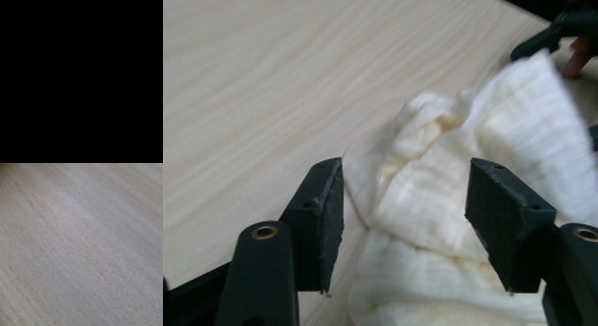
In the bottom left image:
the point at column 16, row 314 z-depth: 0.098 m.
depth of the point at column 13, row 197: 0.115 m.
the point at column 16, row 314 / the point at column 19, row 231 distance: 0.028 m.
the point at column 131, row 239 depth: 0.110 m.
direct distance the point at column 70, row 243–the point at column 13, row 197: 0.027 m.
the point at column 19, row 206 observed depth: 0.114 m.
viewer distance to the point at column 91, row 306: 0.100 m.
